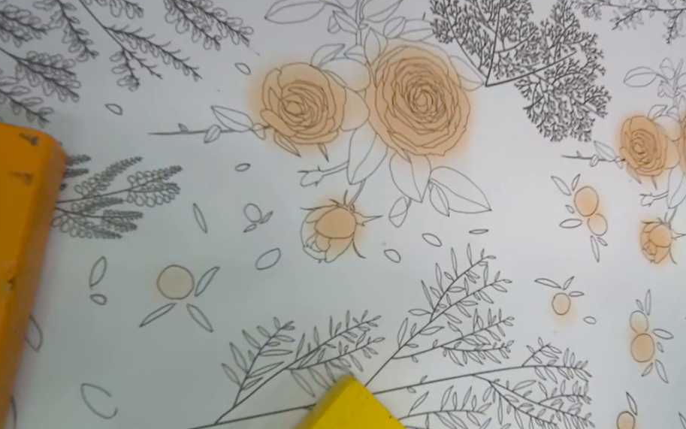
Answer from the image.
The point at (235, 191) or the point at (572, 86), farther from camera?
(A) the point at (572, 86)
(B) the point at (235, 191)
A
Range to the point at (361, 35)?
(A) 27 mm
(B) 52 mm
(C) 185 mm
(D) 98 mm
C
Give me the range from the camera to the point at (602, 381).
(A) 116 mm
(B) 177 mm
B
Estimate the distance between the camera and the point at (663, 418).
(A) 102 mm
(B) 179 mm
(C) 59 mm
B
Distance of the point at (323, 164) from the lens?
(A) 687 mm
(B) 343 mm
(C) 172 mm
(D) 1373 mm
C
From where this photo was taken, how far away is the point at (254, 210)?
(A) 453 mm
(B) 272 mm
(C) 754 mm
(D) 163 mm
D
